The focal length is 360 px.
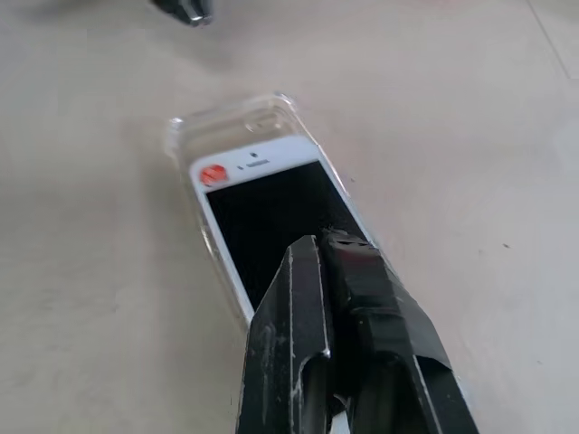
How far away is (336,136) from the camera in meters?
0.168

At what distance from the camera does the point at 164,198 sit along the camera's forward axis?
14.4 cm

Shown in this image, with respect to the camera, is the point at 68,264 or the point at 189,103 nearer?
the point at 68,264

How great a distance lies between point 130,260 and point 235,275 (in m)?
0.040

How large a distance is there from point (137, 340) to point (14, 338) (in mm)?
39

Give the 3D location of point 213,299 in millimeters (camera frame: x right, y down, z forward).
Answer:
(-26, 30, 129)

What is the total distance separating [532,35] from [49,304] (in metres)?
0.295

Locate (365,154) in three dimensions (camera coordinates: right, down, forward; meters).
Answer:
(0.037, -0.029, 0.166)

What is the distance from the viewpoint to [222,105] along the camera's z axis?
16.6 centimetres

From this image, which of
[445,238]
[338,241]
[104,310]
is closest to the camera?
[338,241]

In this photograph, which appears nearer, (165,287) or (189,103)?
(165,287)

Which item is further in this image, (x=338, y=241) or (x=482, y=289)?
(x=482, y=289)

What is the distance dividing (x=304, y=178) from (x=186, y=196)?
4.9 cm

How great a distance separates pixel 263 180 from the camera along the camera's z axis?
146 millimetres

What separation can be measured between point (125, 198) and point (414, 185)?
0.124 metres

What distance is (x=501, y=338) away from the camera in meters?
0.137

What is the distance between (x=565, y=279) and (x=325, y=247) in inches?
5.36

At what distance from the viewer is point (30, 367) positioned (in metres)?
0.113

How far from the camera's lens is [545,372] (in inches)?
5.28

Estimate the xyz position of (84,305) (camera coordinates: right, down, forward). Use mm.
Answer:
(-70, 31, 123)

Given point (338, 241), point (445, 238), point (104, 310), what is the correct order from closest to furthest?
point (338, 241) < point (104, 310) < point (445, 238)

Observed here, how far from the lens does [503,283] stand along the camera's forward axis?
0.148 metres

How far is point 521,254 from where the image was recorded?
6.09 inches
